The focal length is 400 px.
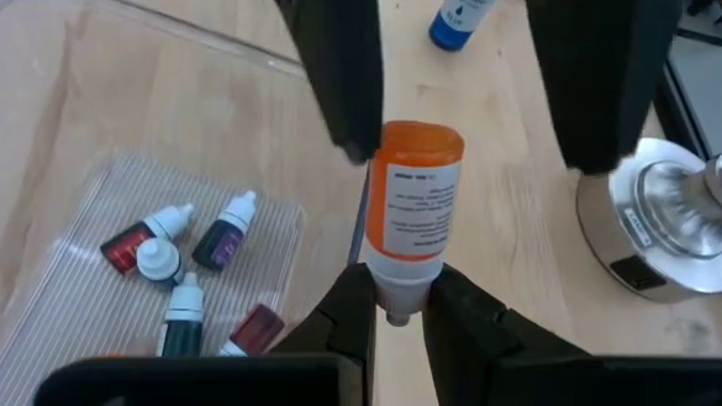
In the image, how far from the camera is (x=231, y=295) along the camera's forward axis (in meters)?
0.210

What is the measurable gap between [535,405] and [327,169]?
0.708 ft

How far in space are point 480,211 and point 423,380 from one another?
4.62 inches

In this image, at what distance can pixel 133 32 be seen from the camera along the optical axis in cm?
25.6

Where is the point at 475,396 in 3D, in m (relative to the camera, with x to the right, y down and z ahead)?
(0.019, 0.032, 0.066)

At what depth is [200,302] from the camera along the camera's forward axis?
0.624 feet

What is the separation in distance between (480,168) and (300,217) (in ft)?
0.449

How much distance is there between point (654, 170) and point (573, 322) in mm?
124

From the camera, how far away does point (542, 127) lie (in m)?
0.321

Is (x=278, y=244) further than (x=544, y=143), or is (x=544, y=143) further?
(x=544, y=143)

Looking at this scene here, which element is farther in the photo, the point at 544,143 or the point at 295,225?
the point at 544,143

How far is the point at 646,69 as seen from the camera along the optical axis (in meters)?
0.064

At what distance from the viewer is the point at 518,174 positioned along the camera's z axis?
0.296 meters

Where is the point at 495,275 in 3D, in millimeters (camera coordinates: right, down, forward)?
(87, 47, 258)

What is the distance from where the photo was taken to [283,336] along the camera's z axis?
20.6cm

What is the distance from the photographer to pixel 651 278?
0.263m

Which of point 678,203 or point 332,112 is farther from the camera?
point 678,203

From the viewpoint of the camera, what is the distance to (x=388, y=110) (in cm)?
28.7

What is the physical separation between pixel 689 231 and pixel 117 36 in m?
0.393

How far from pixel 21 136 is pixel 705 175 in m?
0.403

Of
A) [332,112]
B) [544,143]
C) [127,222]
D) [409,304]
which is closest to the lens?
[332,112]

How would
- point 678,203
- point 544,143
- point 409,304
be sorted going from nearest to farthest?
point 409,304 → point 678,203 → point 544,143

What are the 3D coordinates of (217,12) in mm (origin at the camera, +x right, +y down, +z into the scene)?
(-101, -134, 280)
